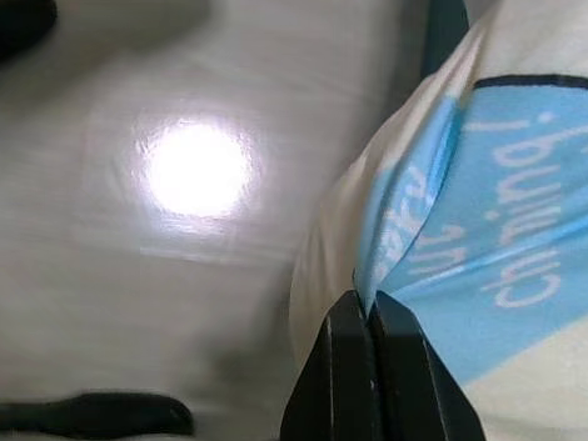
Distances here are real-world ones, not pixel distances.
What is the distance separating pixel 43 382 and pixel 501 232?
0.506 meters

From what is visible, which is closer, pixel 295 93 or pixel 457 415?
pixel 457 415

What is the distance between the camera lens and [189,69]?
528 mm

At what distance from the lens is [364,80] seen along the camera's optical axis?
0.542 m

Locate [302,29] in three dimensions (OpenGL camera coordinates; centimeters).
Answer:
(0.8, 19.4, -53.7)

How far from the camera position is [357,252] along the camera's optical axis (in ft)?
0.360

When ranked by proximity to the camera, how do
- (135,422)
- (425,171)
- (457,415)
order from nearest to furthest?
(457,415), (425,171), (135,422)

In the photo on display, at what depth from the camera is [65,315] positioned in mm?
508

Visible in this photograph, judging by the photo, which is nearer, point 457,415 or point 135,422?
point 457,415

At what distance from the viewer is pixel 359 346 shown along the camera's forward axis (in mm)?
83

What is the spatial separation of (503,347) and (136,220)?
44.8 cm

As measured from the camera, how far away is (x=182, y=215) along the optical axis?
522 mm

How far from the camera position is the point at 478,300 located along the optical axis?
11.7 centimetres

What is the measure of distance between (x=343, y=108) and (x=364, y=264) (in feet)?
1.485

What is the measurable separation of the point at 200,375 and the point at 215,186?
190 mm

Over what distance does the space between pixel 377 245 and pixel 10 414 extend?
48.9 cm

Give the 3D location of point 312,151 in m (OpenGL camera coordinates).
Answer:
(0.018, 0.070, -0.536)

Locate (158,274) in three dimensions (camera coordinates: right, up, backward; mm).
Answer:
(-135, -54, -517)

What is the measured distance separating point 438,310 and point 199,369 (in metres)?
0.442

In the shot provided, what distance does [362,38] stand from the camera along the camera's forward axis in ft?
1.779

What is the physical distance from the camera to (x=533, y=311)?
121 mm

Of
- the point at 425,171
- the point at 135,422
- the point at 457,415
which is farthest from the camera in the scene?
the point at 135,422

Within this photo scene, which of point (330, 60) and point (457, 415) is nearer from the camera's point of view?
point (457, 415)
